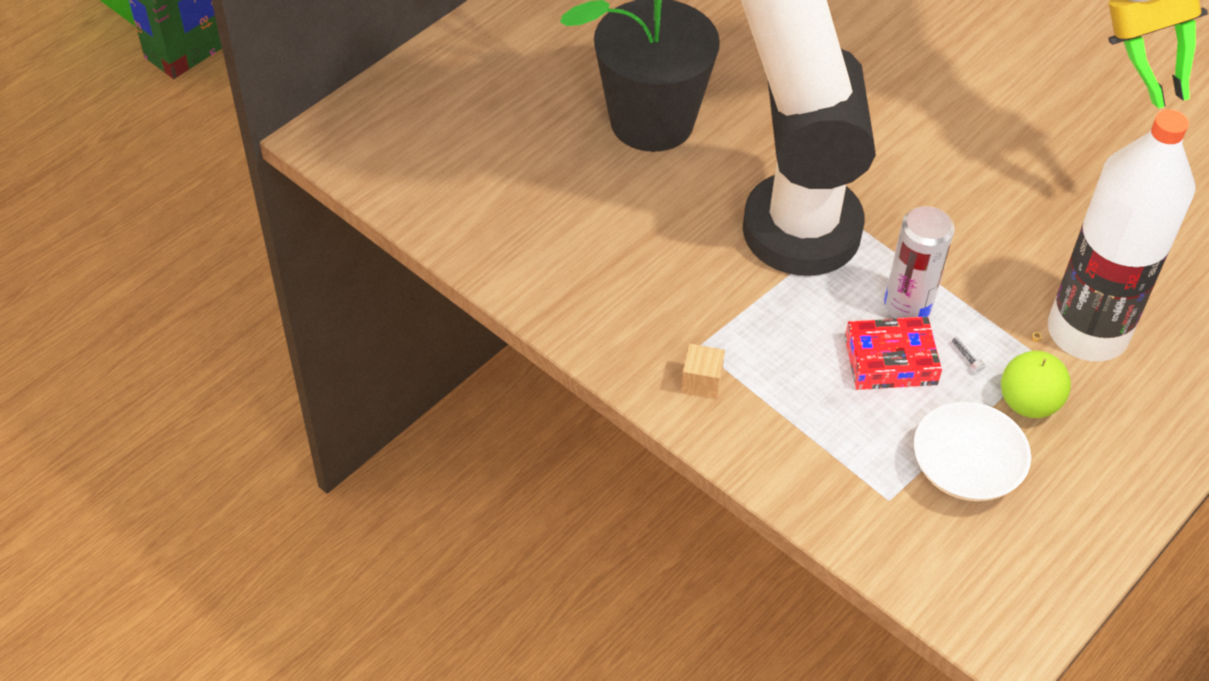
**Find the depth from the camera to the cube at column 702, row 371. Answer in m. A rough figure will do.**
Its depth is about 1.7 m.

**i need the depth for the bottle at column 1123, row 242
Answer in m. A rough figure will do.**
1.6 m from the camera.

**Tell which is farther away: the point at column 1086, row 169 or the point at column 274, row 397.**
The point at column 274, row 397 is deeper.

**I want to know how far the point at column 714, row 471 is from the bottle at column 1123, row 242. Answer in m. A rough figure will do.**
The distance is about 0.5 m.

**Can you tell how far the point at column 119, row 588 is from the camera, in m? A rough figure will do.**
Somewhere near 2.4 m.

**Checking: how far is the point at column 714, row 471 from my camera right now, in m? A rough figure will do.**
Roughly 1.7 m from the viewpoint.

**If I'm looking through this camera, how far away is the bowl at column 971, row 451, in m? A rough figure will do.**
Around 1.7 m.

